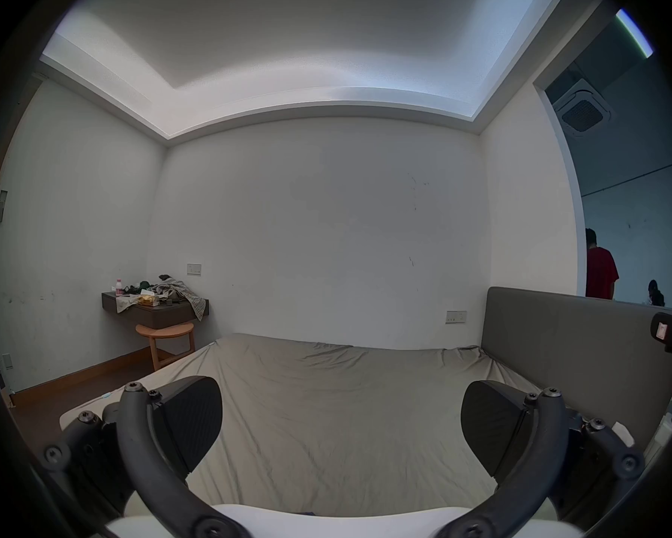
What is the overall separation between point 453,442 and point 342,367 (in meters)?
0.76

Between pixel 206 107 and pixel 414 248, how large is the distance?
2552 millimetres

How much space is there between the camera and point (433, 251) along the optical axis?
1.45 metres

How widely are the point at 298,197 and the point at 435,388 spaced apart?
1545 millimetres

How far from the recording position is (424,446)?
49.8cm

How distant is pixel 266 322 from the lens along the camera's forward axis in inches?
61.87

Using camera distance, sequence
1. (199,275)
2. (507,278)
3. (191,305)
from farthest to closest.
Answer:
(199,275), (191,305), (507,278)

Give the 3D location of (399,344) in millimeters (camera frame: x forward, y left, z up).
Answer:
(1465, -465, -554)

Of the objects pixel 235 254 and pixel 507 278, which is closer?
pixel 507 278

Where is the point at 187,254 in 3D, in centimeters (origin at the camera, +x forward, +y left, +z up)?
(165.9, 136.1, 13.5)

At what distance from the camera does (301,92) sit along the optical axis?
1496 mm

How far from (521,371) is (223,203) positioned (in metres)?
2.48

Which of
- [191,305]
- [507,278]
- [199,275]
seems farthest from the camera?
[199,275]

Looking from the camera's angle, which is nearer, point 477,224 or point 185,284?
point 477,224

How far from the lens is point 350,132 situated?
153.8cm

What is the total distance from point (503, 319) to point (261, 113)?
2.48 m

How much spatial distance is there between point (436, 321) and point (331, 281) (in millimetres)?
840

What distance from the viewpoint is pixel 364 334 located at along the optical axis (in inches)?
58.84

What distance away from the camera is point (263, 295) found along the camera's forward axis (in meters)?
1.58

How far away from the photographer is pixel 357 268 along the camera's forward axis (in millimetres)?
1510

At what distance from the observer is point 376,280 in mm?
1494

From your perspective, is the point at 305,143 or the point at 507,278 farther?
the point at 305,143

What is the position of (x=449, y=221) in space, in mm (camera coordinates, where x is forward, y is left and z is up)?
(1439, -849, 363)
